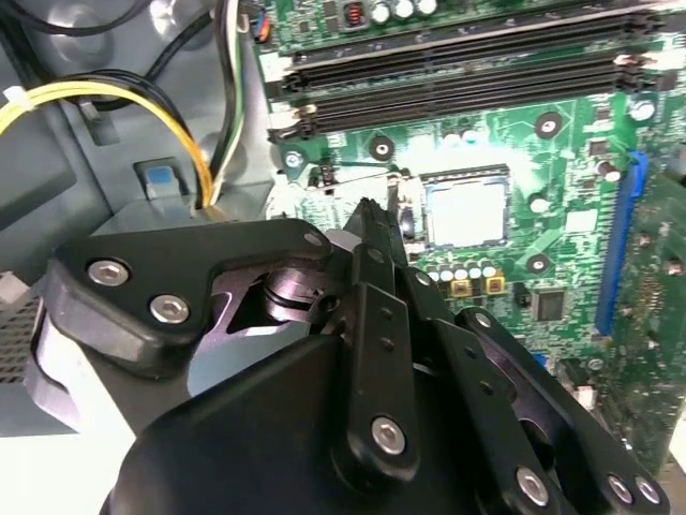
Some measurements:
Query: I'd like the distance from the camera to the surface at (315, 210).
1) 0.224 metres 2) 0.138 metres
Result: 1
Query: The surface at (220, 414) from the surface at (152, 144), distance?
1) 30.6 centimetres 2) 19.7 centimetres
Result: 2
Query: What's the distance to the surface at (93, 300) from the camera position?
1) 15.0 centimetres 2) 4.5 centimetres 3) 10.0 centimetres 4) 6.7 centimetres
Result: 4
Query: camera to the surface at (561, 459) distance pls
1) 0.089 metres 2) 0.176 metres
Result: 1
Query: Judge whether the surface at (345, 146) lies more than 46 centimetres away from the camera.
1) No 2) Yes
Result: 1
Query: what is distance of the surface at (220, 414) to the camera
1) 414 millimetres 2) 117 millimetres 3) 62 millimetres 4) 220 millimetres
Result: 3
